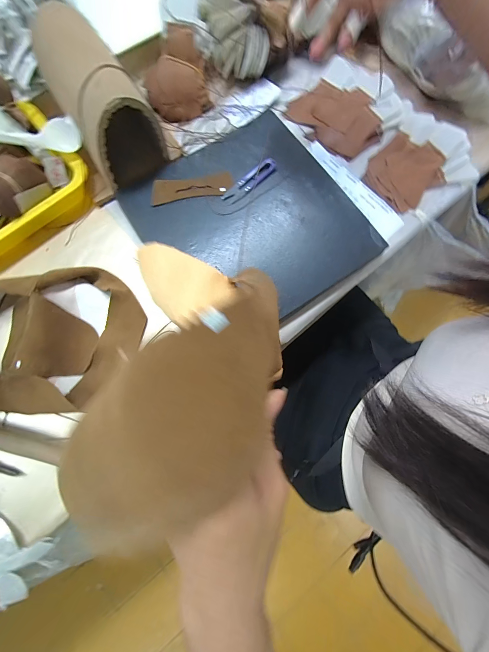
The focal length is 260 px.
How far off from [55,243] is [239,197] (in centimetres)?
29.8

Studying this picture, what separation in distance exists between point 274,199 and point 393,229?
0.667 ft

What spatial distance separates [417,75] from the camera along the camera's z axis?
449 millimetres

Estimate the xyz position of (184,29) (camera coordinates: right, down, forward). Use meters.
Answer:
(-0.092, -0.455, 0.396)

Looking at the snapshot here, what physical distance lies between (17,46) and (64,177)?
0.176 metres

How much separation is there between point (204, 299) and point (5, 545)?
41.5cm

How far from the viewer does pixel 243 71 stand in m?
0.449

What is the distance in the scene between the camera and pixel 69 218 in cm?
41.7

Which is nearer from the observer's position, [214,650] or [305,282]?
[214,650]

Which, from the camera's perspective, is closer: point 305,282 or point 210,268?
point 210,268

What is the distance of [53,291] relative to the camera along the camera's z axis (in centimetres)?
36.0

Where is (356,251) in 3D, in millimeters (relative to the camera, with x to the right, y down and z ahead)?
(170, -113, 392)

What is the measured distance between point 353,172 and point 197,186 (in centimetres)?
26.6

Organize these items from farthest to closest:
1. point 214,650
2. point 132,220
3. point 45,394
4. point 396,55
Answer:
point 396,55, point 132,220, point 45,394, point 214,650

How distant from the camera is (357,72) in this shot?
1.523ft

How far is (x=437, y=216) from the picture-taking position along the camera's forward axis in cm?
43.4

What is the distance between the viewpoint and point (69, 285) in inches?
14.62

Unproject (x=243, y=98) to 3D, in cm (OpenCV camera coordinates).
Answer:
(-0.2, -40.6, 46.0)

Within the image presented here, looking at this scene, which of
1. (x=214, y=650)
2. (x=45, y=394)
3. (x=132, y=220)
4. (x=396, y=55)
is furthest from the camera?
(x=396, y=55)

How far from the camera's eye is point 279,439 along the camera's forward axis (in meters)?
0.483

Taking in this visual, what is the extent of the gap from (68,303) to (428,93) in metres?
0.693

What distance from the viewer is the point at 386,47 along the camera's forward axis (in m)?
0.473

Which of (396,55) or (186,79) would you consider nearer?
(186,79)
